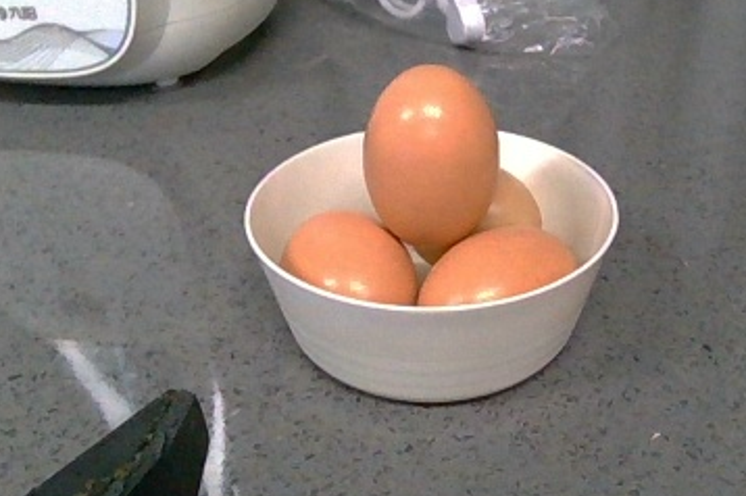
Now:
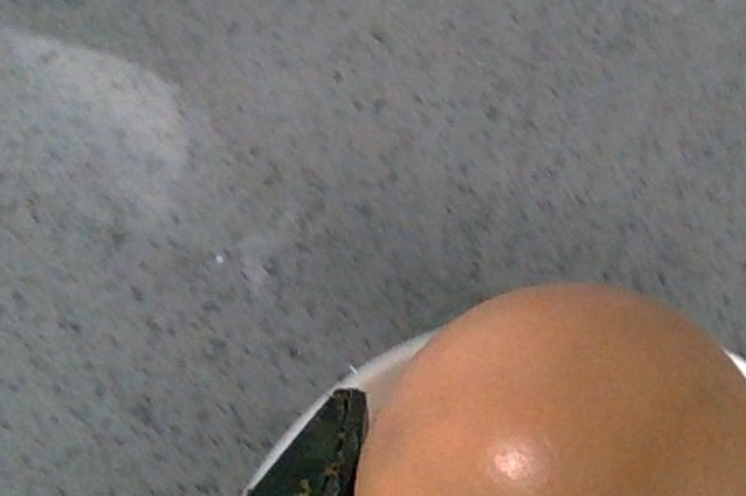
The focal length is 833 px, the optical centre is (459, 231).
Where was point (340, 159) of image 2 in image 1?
[272, 159]
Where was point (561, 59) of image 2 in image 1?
hidden
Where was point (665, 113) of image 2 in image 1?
hidden
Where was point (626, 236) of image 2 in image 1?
hidden
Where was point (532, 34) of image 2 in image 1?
hidden
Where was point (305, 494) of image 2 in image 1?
on the gripper
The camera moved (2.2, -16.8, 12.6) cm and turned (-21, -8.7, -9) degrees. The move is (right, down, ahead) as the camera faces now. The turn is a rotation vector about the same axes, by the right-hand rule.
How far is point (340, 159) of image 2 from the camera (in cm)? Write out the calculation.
Same point in image 1: (272, 159)
Lens distortion: small
Corrected for the turn = (272, 159) rotated by (21, 8.7, 9) degrees = (429, -190)
Parallax in y = -190 - 159 = -349 px
Pixels from centre = -190 - 231 = -421 px
Depth = (focal length × move down - pixels from centre × move ahead) / parallax = (833 × (-16.8) - (-421) × 12.6) / (-349) = (-13994.4 - (-5304.6)) / (-349) = -8689.8 / (-349) = 24.9 cm
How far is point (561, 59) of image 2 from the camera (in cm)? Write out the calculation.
Same point in image 1: hidden, so can't triangulate
Depth ≈ 27.8 cm
